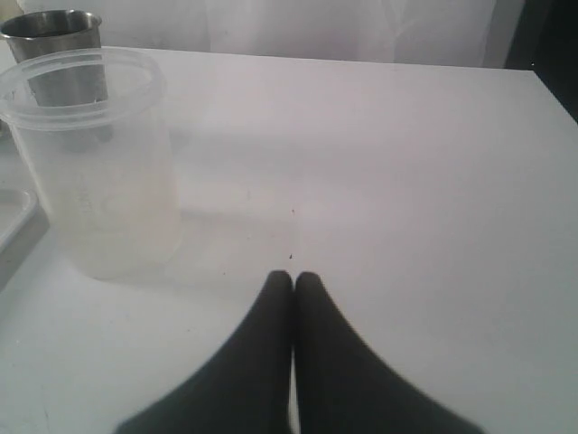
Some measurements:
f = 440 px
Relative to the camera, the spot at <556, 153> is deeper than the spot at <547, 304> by 169 millimeters.
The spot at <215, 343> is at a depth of 282 millimeters.
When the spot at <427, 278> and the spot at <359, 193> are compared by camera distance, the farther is the spot at <359, 193>.
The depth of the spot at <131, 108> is 253 millimeters.
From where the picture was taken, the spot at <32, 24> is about 453 millimeters away.
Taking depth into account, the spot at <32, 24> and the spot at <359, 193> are 369 millimeters apart.
